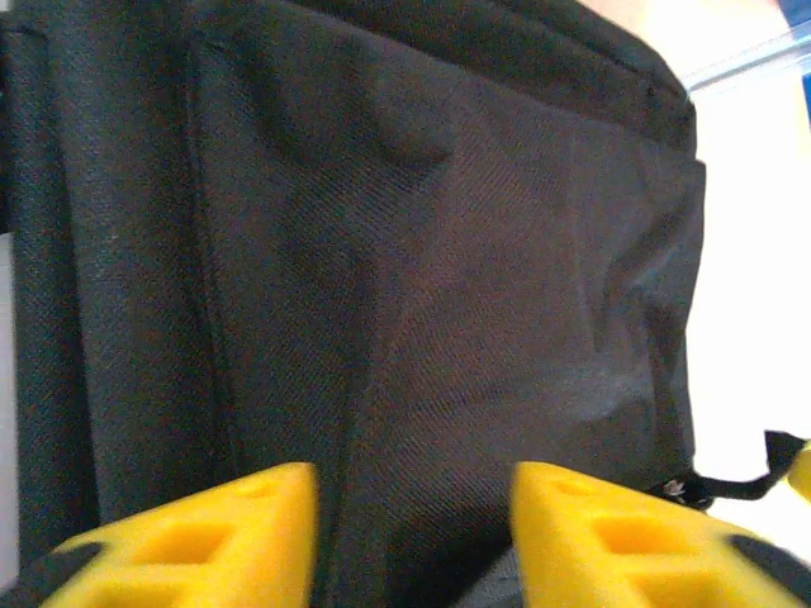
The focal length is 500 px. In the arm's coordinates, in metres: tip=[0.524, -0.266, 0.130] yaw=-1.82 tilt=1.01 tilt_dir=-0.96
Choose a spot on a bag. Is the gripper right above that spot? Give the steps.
Bag: pixel (375, 241)
Going straight down, the gripper lands at: (367, 483)
Error right in the image ≈ -0.001 m
Error up in the image ≈ 0.052 m
Image right, in the arm's axes = (cos(yaw), sin(yaw)) = (cos(-1.82), sin(-1.82)) = (-0.247, -0.969)
Image up, in the arm's axes = (-sin(yaw), cos(yaw)) = (0.969, -0.247)
Move = error right × image right + error up × image up = -0.001 × (-0.247, -0.969) + 0.052 × (0.969, -0.247) = (0.051, -0.012) m
Target = tip + move = (0.524, -0.266) + (0.051, -0.012) = (0.575, -0.278) m
Length of the move = √(0.051² + (-0.012)²) = 0.052 m
Lined up (within 0.02 m)? 0.052 ≥ 0.02, so no
